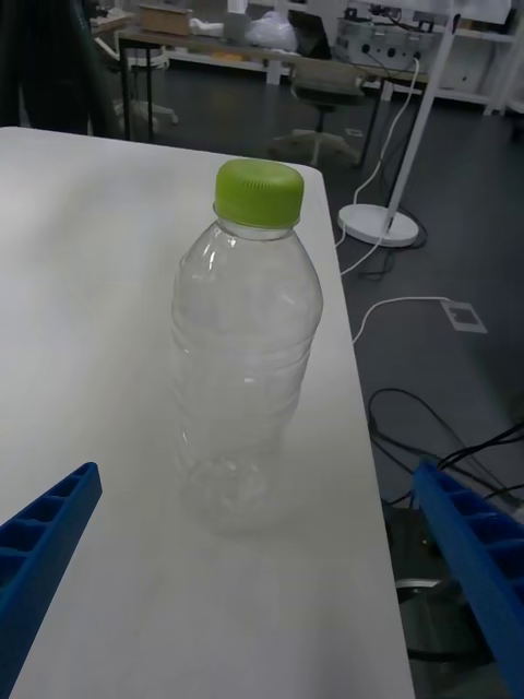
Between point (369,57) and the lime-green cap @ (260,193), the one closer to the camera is the lime-green cap @ (260,193).
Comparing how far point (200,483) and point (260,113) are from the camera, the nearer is point (200,483).
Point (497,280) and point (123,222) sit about 205 cm from each other.
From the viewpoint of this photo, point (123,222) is 55 cm away.
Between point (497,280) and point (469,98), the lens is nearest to point (497,280).
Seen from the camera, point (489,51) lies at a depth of 490 cm.
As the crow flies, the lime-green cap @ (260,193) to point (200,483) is 20 cm.
